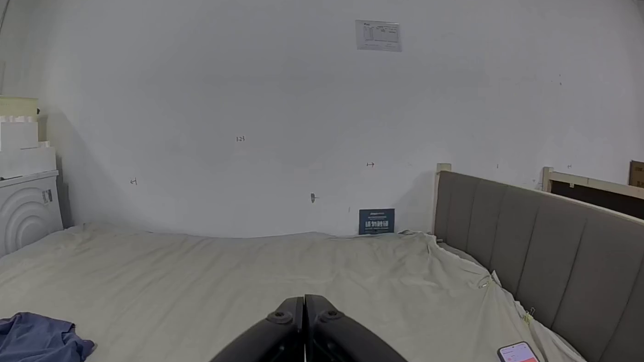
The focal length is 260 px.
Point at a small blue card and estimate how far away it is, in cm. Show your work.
Position in the image: (374, 220)
Endpoints: (359, 222), (394, 220)
Span in pixels = √((394 - 359)² + (222 - 220)²) = 35 px
Real span ≈ 17.5 cm
Depth = focal length × real span / span in pixels = 260 × 17.5 / 35 = 130.0 cm
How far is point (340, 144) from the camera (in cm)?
119.1
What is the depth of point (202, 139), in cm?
119.6
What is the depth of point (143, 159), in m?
1.214
